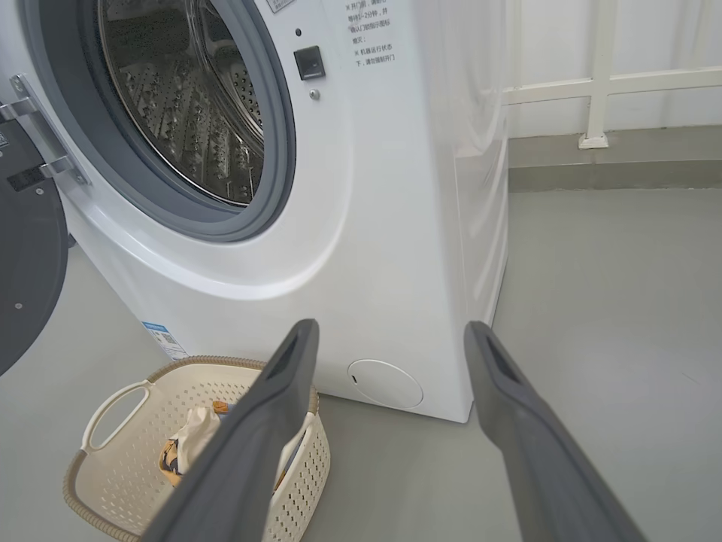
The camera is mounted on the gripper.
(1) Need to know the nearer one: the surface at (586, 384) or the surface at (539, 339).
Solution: surface at (586, 384)
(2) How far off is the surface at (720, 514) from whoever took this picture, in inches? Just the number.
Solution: 13.2
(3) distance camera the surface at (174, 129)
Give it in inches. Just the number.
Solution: 20.8
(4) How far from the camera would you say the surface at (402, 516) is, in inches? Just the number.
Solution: 16.6
